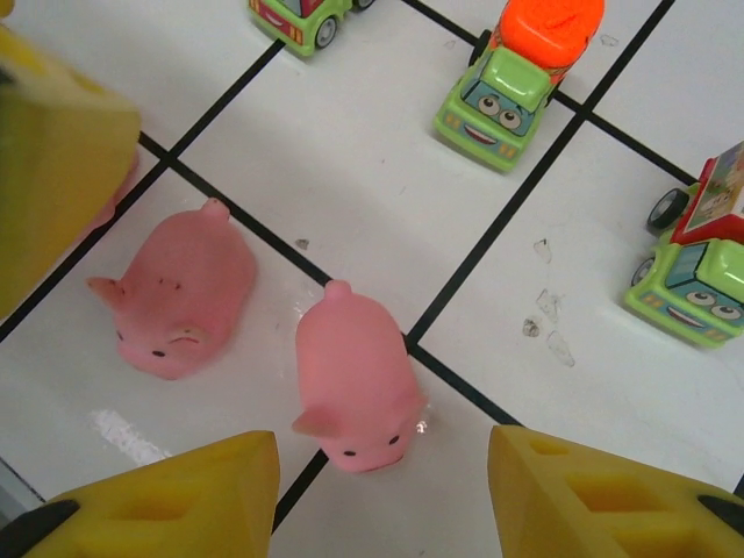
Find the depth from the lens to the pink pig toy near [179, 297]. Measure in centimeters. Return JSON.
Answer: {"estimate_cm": 11.7}
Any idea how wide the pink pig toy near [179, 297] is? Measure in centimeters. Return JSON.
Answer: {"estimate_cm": 4.2}
